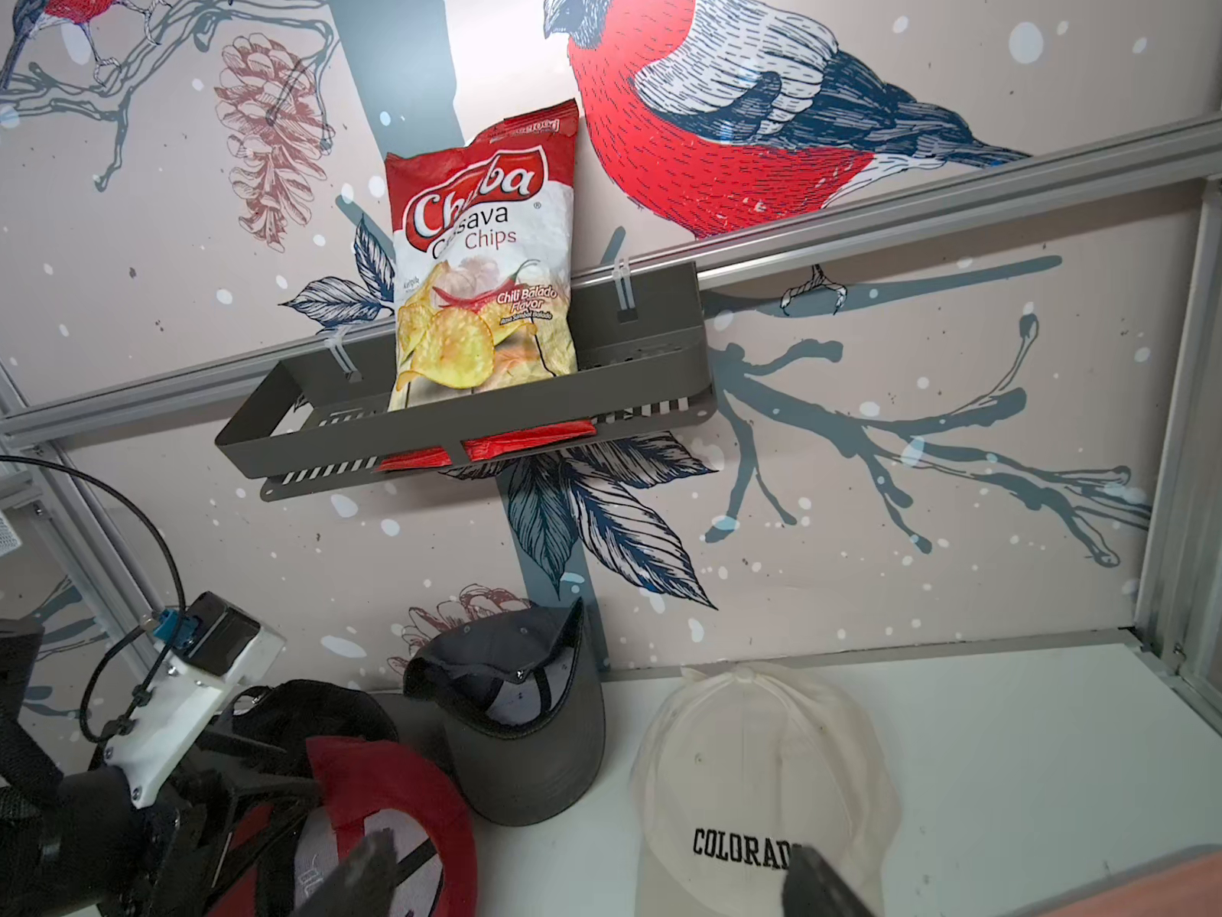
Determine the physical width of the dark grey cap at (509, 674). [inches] 6.5
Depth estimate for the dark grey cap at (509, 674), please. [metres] 0.576
